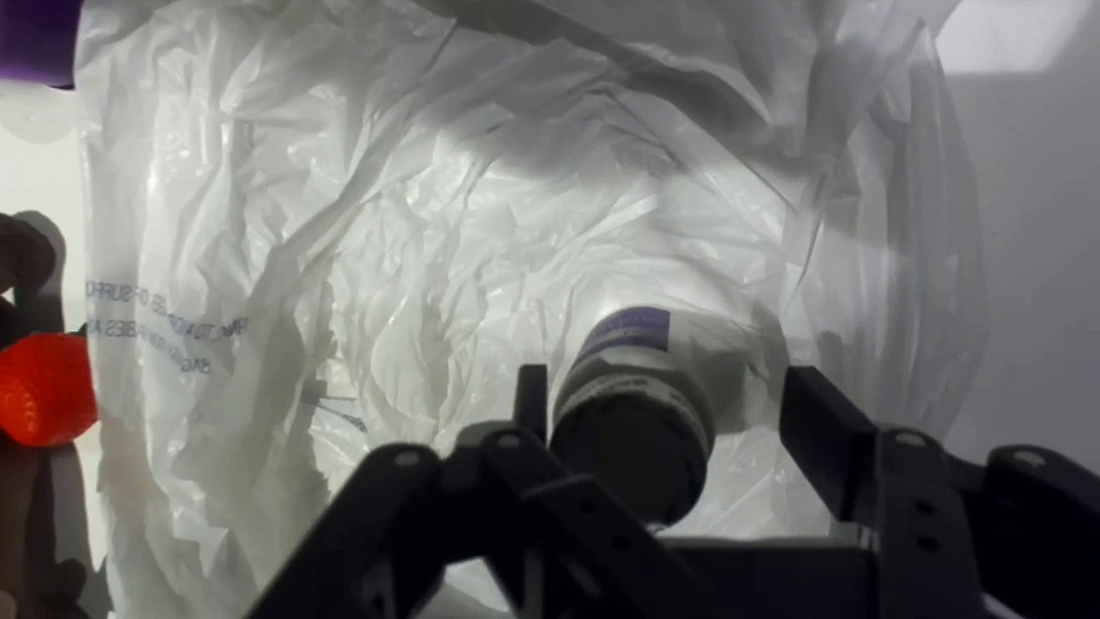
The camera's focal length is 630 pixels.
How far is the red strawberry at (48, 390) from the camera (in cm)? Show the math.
Real size ≈ 4.6 cm
Endpoints: (48, 334), (48, 446)
Apparent size = 446 - 334 = 112 px
Depth = focal length * real size / apparent size = 630 * 4.6 / 112 = 25.9 cm
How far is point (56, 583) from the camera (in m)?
0.32
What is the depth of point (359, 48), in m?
0.20
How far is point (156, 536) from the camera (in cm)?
21.6
